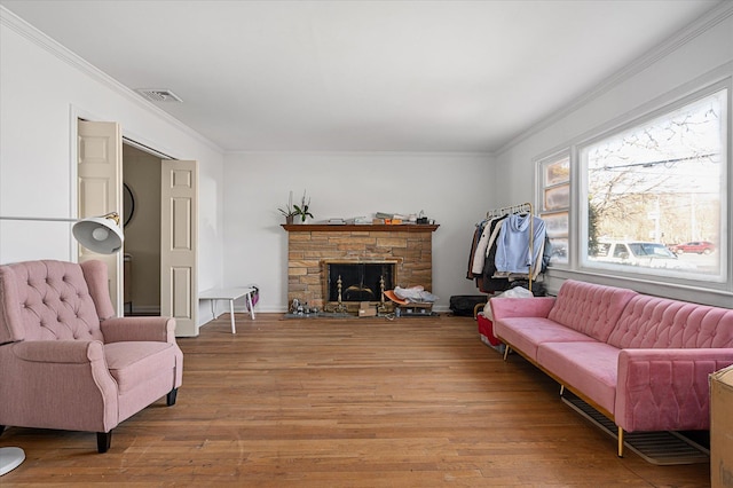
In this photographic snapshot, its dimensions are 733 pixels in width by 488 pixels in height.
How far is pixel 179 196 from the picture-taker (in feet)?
15.8

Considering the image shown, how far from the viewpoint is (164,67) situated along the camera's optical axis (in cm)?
332

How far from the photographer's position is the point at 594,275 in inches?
150

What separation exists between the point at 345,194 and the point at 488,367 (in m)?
3.68

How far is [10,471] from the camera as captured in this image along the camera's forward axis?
6.55ft

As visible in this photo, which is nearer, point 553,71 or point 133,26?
point 133,26

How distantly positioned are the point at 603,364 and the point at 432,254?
4109 mm

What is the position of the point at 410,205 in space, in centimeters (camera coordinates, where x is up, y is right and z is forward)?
(62, 71, 652)

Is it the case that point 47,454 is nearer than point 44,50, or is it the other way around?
point 47,454

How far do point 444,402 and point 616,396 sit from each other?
1105 mm

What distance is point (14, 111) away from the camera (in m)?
2.60

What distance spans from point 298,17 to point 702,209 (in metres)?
2.98

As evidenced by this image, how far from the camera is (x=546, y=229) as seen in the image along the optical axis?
4883mm

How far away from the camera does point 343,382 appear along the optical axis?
3.29 metres

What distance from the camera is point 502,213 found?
19.9 ft

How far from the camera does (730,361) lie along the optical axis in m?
2.04

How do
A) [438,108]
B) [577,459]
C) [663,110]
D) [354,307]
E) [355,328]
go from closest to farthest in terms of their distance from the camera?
[577,459] < [663,110] < [438,108] < [355,328] < [354,307]

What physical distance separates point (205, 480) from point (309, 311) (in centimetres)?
430

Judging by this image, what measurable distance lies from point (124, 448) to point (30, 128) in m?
2.18

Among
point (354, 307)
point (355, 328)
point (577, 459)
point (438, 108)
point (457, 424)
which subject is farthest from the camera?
point (354, 307)

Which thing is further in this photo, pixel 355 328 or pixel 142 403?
pixel 355 328

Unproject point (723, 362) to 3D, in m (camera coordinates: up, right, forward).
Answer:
(-0.60, 1.80, 2.04)

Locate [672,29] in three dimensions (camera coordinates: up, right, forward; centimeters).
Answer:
(143, 204, 269)
